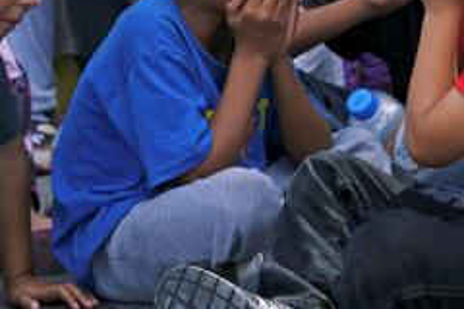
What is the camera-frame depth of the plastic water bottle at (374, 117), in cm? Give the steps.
Edge pixels: (347, 96), (398, 128)
Real span parallel to the image plane ≈ 14.4 cm
Span in the image = √((398 - 347)² + (128 - 96)²) = 60 px
Focal length ≈ 3750 px
Distance = focal length · real span / span in the image = 3750 · 14.4 / 60 = 900.0 cm
